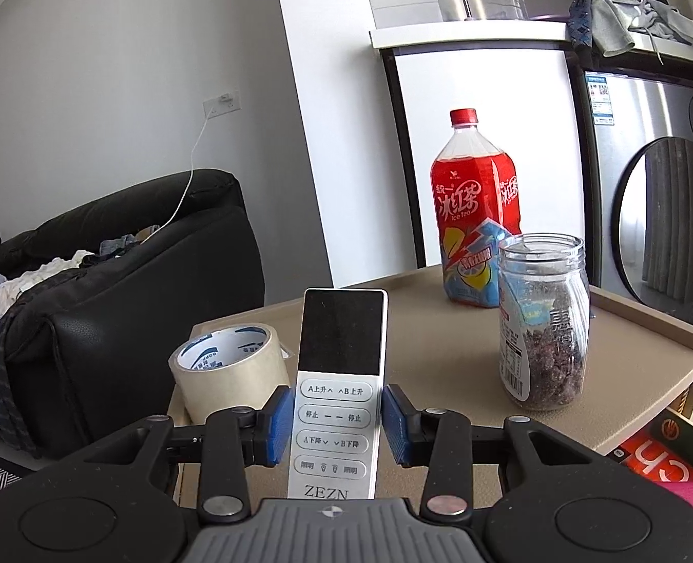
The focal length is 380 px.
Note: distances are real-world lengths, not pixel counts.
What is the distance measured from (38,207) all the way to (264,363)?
2.422 m

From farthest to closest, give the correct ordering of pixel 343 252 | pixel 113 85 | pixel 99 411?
pixel 113 85 → pixel 343 252 → pixel 99 411

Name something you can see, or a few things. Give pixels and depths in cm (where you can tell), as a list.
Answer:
- glass jar (543, 322)
- desk (444, 347): 34.1 cm
- red iced tea bottle (477, 214): 37.3 cm
- white remote (341, 393): 14.5 cm
- tape roll (228, 368): 25.8 cm

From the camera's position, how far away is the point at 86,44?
1.412 m

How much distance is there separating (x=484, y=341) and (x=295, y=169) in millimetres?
1361

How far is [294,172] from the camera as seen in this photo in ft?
5.091

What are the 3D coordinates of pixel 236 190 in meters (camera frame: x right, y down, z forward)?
(-0.454, -0.385, 1.530)

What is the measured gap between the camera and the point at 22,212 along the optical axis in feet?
5.918

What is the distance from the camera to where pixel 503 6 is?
1208mm

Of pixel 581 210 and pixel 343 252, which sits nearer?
pixel 581 210

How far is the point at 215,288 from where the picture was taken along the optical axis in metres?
1.091

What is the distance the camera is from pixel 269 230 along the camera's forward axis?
164.0 cm

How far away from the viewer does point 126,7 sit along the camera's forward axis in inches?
52.51

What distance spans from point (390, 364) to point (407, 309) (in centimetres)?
12.1

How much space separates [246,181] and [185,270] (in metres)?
0.742

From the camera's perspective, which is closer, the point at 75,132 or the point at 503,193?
the point at 503,193

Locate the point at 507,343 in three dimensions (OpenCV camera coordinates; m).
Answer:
(0.109, 0.041, 0.240)

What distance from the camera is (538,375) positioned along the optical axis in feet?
0.705
